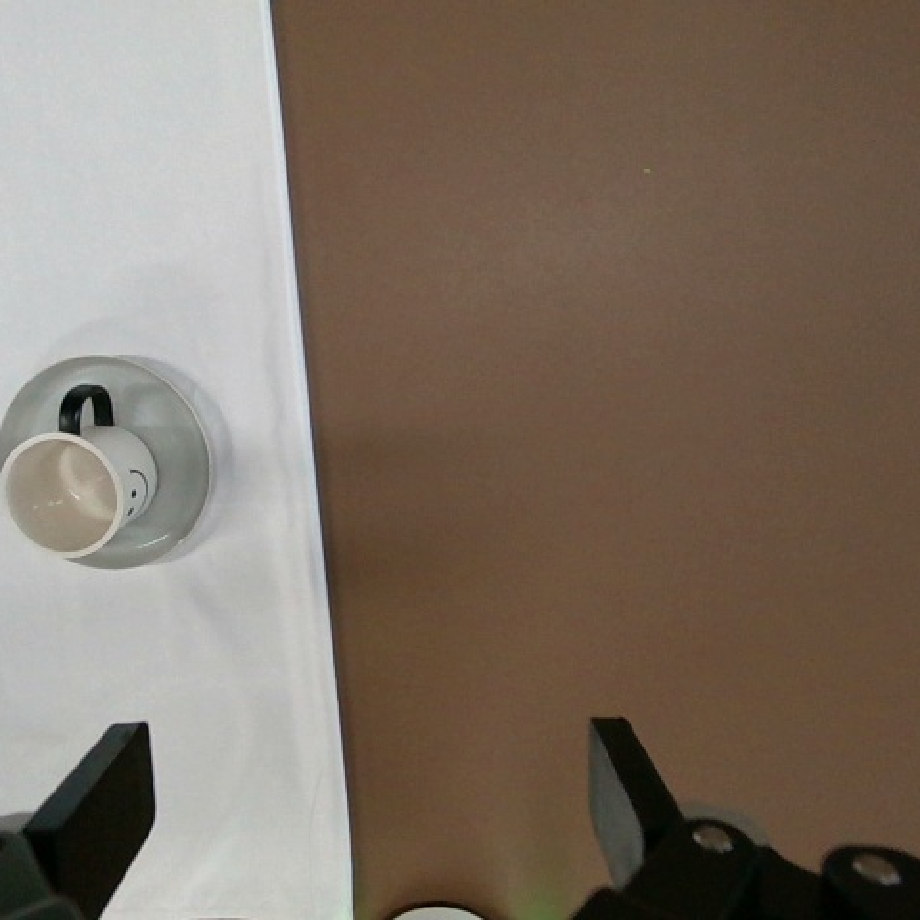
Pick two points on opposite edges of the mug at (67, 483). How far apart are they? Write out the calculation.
Physical size: about 11.2 cm
Edges: (18, 524), (131, 432)
Apparent size = sqrt((131 - 18)^2 + (524 - 432)^2) = 146 px
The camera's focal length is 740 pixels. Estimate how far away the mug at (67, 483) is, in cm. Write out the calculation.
Distance from the camera = focal length * physical size / apparent size = 740 * 11.2 / 146 = 56.8 cm
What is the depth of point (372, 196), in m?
0.59
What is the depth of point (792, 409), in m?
0.60
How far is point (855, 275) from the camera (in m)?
0.58
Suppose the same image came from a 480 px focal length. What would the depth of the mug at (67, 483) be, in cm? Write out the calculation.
Distance from the camera = focal length * physical size / apparent size = 480 * 11.2 / 146 = 36.8 cm
